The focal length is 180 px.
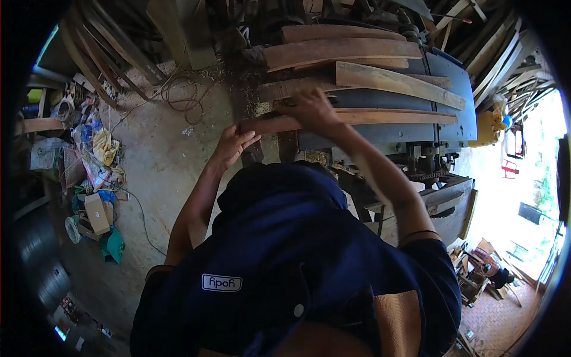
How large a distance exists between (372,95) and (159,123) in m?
1.371

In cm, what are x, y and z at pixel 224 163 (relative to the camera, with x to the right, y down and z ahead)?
(-15.1, -3.9, 39.4)

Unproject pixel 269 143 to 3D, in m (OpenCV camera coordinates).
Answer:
(-0.145, -0.250, 1.230)

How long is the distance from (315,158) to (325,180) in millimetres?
870

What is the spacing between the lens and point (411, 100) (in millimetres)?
501

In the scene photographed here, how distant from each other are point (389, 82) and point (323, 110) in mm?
283

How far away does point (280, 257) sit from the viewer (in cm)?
16.4

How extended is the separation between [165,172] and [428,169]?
166.7 centimetres

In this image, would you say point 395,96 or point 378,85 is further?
point 395,96

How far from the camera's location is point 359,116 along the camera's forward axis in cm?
46.5

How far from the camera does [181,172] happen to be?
1165 millimetres

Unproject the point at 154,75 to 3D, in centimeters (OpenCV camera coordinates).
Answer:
(-107.2, -82.2, 95.8)

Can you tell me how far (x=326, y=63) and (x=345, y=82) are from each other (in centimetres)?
7.5

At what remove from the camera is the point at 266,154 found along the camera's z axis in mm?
1237

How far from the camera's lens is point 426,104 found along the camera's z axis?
0.512m

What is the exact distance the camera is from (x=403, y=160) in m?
0.654

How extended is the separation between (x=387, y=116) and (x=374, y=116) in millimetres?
50

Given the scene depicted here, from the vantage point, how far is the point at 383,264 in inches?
5.95

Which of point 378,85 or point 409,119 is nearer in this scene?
point 378,85

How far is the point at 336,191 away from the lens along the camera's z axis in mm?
410
